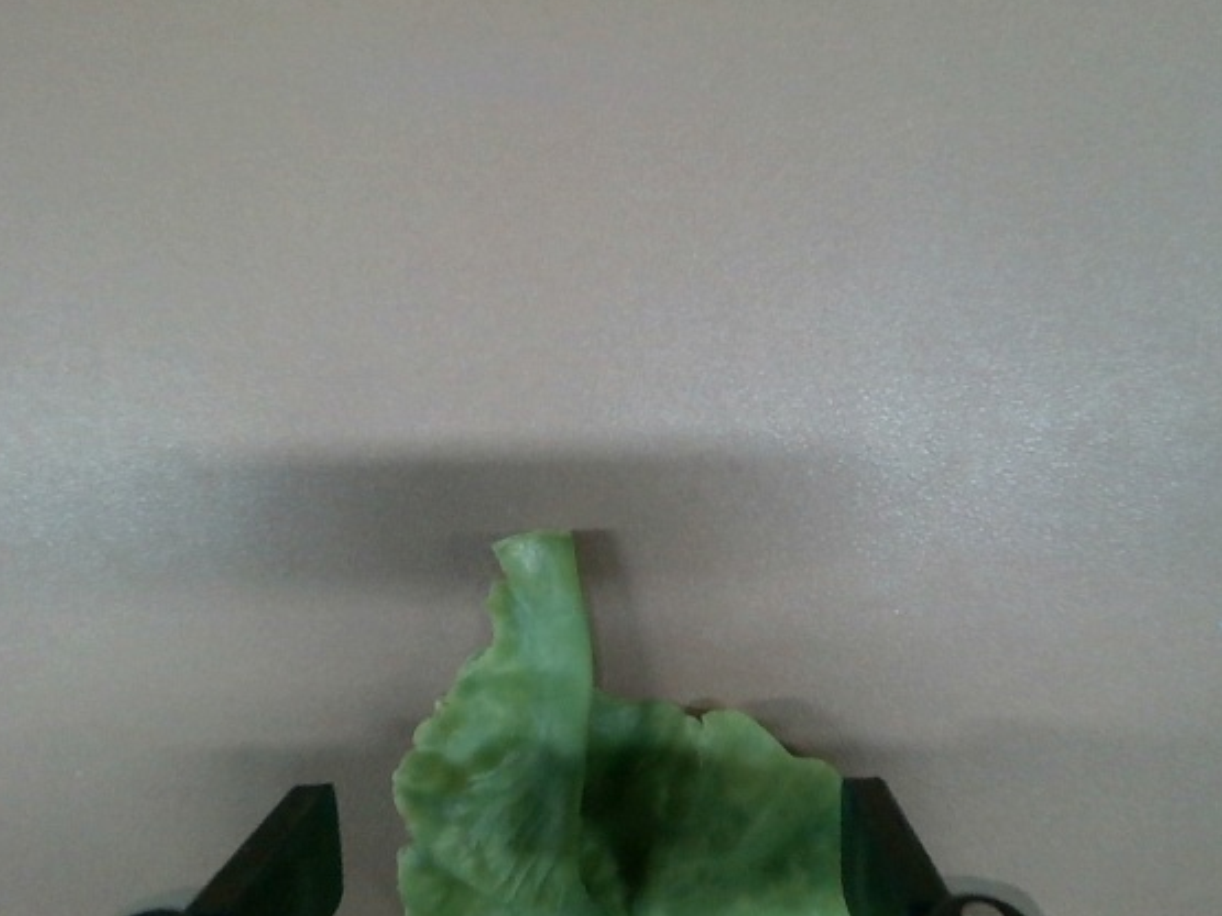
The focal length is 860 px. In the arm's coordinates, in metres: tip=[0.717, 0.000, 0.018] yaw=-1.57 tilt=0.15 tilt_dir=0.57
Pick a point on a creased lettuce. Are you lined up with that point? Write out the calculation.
Creased lettuce: pixel (644, 855)
Spot straight below the gripper: (604, 761)
Gap right in the picture ≈ 0.009 m
Gap up in the picture ≈ -0.020 m
Picture right, in the arm's axes = (cos(yaw), sin(yaw)) = (cos(-1.57), sin(-1.57)) = (0.001, -1.000)
Picture up, in the arm's axes = (-sin(yaw), cos(yaw)) = (1.000, 0.001)
Move = gap right × picture right + gap up × picture up = 0.009 × (0.001, -1.000) + (-0.020) × (1.000, 0.001) = (-0.020, -0.009) m
New position = tip + move = (0.717, 0.000) + (-0.020, -0.009) = (0.697, -0.009) m
Distance to move = √((-0.020)² + (-0.009)²) = 0.022 m
Lined up (within 0.02 m)? 0.022 ≥ 0.02, so no
